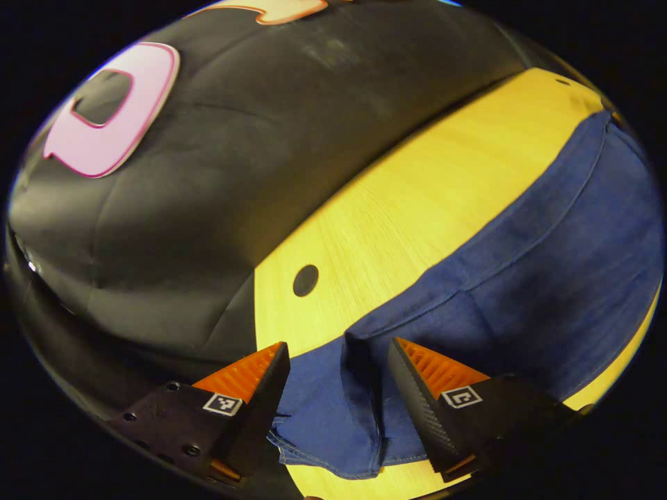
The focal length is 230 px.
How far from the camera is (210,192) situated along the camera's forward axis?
0.250 metres

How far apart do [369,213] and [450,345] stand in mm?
197

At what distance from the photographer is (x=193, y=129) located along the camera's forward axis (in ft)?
0.599

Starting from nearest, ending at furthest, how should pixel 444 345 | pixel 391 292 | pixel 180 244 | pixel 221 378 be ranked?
pixel 221 378
pixel 444 345
pixel 391 292
pixel 180 244

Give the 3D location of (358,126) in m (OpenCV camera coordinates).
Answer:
(0.034, -0.193, 0.260)

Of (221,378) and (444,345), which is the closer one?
(221,378)

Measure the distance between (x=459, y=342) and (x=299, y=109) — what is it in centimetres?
31.4

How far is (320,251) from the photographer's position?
29.5 cm

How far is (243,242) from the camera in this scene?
13.10 inches

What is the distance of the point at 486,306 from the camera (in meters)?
0.134

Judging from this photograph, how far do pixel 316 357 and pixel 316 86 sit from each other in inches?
13.79

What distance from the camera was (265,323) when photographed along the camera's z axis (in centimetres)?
29.8

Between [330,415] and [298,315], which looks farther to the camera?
[298,315]

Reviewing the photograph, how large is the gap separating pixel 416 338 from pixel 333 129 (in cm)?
28.6

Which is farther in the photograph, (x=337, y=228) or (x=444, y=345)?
(x=337, y=228)

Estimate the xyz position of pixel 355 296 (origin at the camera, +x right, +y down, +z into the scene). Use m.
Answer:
(0.022, 0.055, 0.222)

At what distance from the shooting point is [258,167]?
256 mm

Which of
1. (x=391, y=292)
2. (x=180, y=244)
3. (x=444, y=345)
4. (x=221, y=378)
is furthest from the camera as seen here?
(x=180, y=244)

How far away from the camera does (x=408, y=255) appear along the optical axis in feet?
0.681

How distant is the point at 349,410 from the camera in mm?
145

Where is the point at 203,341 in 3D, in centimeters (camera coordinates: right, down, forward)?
(-30.4, 24.1, 41.5)

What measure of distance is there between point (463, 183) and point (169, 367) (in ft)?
2.270

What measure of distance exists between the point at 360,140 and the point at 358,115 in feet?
0.144
